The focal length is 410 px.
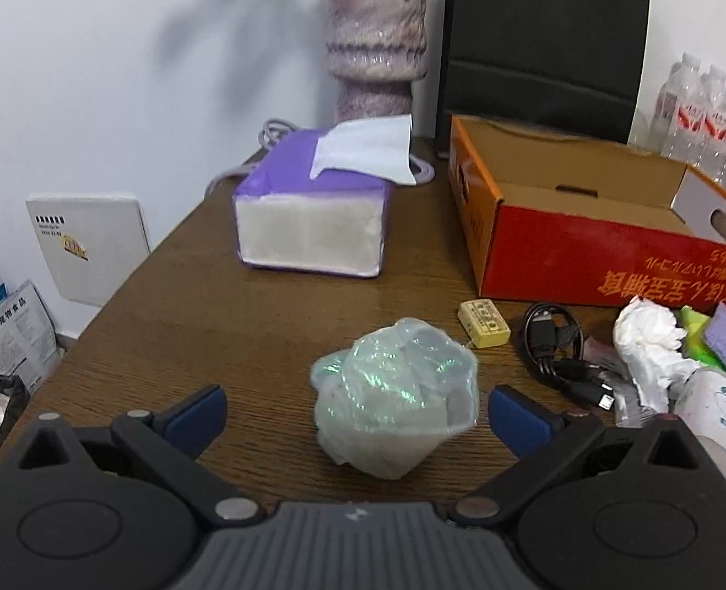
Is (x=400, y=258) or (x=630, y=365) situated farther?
(x=400, y=258)

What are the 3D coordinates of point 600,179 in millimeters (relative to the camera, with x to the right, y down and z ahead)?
(287, -138, 424)

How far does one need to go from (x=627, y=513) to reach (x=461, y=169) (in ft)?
1.059

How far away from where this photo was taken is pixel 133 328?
0.797ft

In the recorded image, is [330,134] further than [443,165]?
No

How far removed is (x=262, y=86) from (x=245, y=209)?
448 mm

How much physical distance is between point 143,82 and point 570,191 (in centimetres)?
72.7

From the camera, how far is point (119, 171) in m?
0.730

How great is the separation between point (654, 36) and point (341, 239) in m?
0.619

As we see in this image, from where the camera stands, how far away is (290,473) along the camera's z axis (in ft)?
0.567

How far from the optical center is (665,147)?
0.482m

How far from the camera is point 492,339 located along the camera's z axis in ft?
0.769

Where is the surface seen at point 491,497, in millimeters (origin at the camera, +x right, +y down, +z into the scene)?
(23, 36, 64)

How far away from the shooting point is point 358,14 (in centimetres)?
40.6

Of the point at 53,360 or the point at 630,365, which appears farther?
the point at 53,360

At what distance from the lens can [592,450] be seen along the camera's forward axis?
8.0 cm

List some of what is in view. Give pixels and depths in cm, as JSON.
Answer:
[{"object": "box", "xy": [570, 254], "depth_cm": 23.8}]

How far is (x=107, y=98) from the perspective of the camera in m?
0.631
